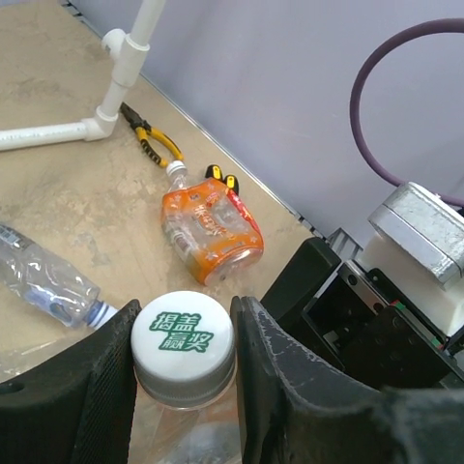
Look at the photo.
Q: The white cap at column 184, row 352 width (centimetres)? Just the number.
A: 2.7
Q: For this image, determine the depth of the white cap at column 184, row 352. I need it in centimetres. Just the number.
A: 11.1
